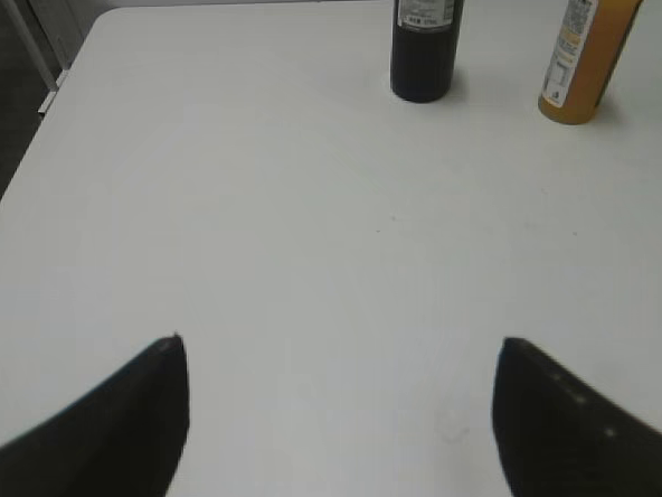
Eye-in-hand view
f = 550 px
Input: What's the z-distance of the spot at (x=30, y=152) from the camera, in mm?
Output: 464
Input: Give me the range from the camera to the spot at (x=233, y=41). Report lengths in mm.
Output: 563
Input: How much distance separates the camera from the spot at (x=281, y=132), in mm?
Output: 473
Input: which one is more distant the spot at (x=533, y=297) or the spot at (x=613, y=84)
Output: spot at (x=613, y=84)
